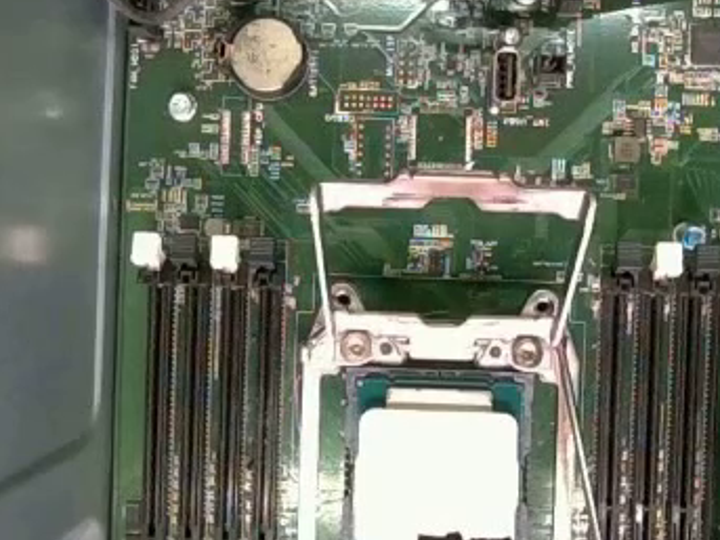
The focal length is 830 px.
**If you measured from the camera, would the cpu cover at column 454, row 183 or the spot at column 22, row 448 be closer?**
spot at column 22, row 448

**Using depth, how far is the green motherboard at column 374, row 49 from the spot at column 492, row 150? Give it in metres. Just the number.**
0.043

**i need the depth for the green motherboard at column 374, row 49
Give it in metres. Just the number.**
0.230

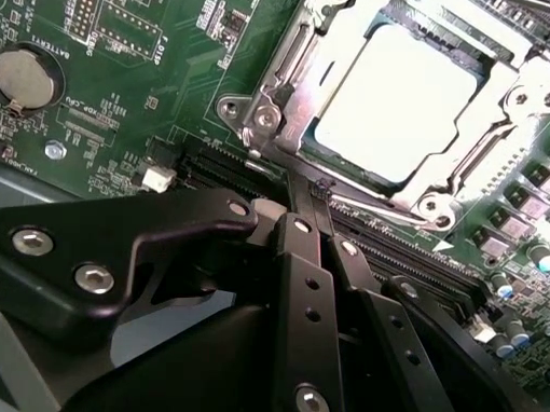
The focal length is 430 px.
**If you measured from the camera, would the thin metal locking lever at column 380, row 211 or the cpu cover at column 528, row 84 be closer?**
cpu cover

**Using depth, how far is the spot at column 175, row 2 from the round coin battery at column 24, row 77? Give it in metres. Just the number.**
0.057

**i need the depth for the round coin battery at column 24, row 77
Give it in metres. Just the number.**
0.142

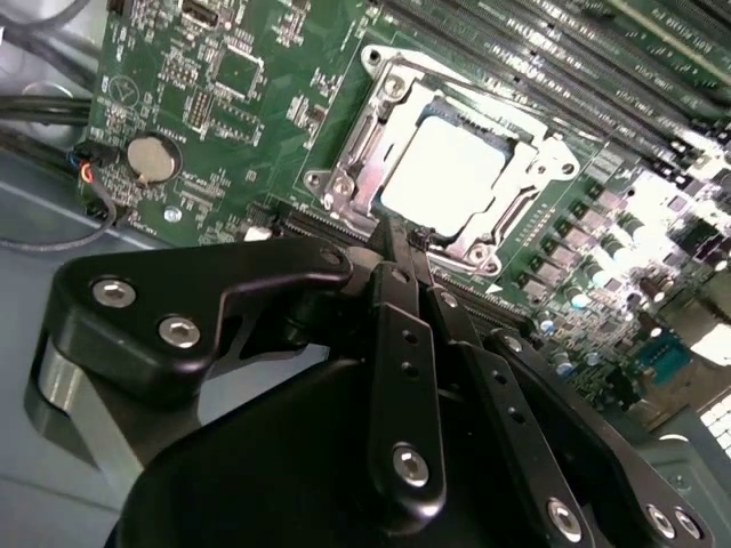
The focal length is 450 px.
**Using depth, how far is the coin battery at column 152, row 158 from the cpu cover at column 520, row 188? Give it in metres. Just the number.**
0.158

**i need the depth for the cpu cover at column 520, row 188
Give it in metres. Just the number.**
0.195

